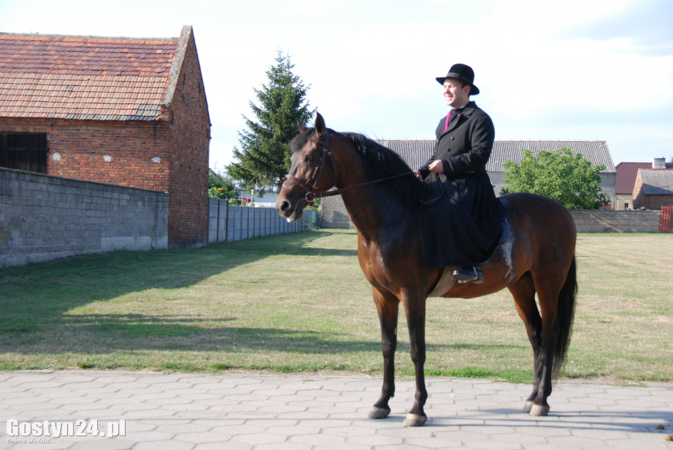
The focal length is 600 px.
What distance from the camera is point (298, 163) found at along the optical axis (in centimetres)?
446

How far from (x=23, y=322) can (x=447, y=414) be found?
248 inches

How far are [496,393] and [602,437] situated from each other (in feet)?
4.12

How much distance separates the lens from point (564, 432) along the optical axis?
4.55m

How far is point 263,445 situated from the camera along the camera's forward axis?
160 inches

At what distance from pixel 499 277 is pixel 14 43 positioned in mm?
25896

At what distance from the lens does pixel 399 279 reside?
4.62 metres

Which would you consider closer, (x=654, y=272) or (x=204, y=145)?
(x=654, y=272)

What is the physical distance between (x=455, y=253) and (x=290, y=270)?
44.2ft

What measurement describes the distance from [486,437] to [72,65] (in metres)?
24.0

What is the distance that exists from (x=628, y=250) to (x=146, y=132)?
24.2 m

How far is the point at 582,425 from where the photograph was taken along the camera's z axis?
186 inches

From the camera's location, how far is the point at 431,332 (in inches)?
346

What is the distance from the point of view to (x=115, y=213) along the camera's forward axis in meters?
19.0

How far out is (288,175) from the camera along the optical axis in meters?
4.43

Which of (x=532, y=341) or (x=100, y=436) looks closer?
(x=100, y=436)

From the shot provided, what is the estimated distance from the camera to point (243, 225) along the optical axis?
3372 centimetres

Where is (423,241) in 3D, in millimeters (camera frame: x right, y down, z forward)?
(683, 129, 4684)

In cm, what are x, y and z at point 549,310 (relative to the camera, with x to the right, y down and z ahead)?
(193, 77, 541)

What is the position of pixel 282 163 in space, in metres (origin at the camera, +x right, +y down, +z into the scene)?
(-4.59, -5.24, 51.19)

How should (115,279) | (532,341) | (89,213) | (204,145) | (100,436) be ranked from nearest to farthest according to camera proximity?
(100,436) < (532,341) < (115,279) < (89,213) < (204,145)

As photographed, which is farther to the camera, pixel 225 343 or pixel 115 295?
pixel 115 295

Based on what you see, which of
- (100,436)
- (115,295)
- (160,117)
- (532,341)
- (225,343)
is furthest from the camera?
(160,117)
